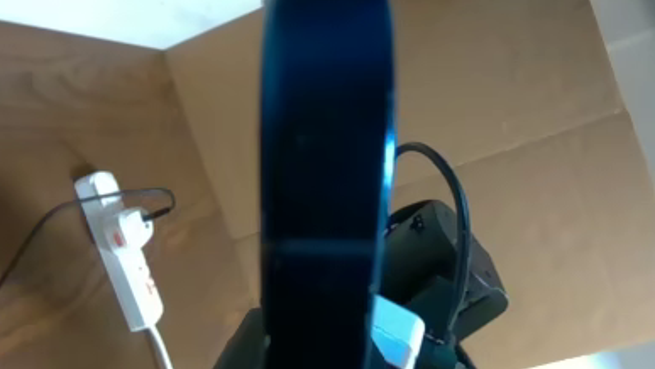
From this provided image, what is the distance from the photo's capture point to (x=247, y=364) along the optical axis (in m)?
0.075

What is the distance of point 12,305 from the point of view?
0.525 metres

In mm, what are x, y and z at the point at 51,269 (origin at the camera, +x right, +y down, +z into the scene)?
(-301, 92, 594)

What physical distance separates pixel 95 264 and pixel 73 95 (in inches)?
9.33

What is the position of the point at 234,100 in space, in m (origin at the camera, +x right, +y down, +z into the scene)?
(-0.187, -0.169, 1.087)

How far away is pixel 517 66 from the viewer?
96.7 centimetres

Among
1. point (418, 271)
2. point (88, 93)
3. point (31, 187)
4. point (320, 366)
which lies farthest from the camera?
point (88, 93)

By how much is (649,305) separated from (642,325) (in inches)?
1.54

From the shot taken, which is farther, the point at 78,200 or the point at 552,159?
the point at 552,159

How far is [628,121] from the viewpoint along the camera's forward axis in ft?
3.137

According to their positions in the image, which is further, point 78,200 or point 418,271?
point 78,200

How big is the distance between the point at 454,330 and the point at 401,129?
735 millimetres

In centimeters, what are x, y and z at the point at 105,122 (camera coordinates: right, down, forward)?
(-32.8, -9.2, 79.6)

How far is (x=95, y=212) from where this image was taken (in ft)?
2.230

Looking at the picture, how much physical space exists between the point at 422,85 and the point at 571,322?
510 mm

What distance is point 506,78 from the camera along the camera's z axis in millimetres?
975

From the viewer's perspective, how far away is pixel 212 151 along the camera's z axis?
1.113 m

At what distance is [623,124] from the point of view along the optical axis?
3.142 ft

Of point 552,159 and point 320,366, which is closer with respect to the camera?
point 320,366

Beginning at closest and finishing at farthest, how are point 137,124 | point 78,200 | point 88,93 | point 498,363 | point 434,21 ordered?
point 78,200 < point 88,93 < point 137,124 < point 434,21 < point 498,363

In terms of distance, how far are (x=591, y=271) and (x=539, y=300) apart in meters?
0.105

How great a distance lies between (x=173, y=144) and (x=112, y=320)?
1.355 feet

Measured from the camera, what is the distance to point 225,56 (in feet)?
3.516
